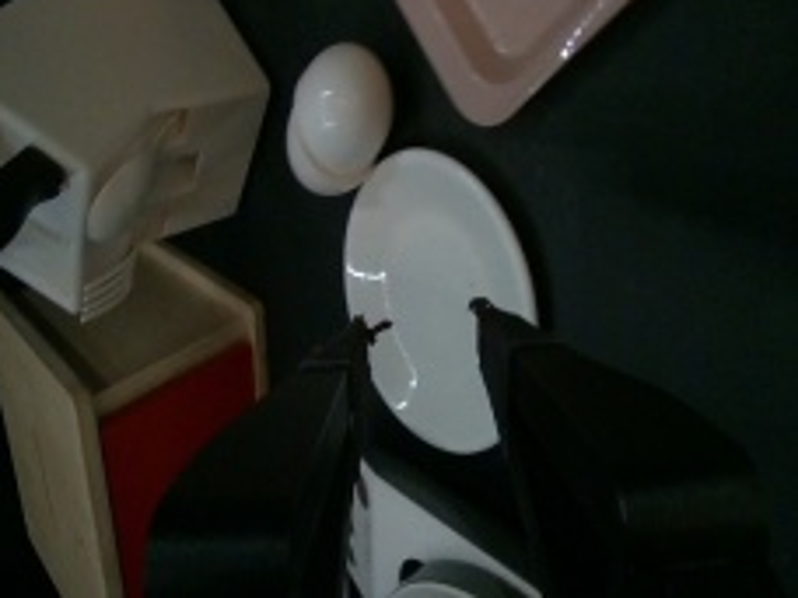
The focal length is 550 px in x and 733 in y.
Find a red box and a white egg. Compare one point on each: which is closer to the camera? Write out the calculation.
Red box: at (85, 431), depth ≈ 26.3 cm
White egg: at (337, 110), depth ≈ 20.8 cm
Depths: 20.8 < 26.3
Closer: white egg
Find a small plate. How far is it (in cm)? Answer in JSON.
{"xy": [439, 250], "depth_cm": 22.6}
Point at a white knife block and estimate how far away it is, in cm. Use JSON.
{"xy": [120, 99], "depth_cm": 23.0}
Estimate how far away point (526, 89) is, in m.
0.178
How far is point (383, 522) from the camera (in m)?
0.256
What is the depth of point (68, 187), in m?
0.215
